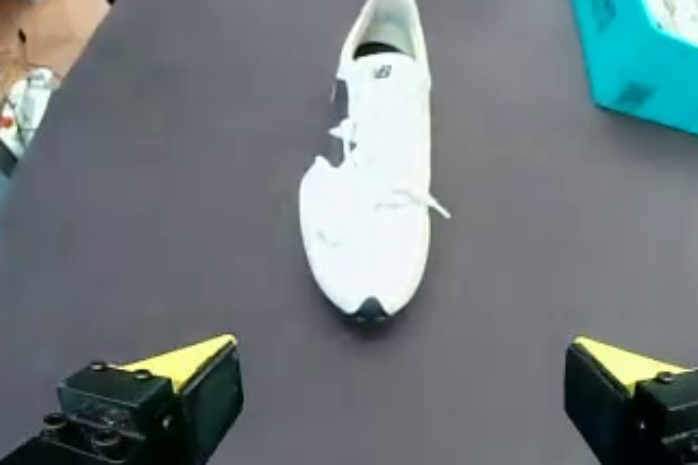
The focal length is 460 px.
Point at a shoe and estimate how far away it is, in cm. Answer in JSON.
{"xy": [366, 200], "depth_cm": 33.9}
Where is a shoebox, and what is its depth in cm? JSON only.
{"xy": [651, 74], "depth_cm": 47.1}
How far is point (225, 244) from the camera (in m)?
0.37
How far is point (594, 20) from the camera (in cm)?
55.6
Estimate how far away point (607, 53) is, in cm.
51.6
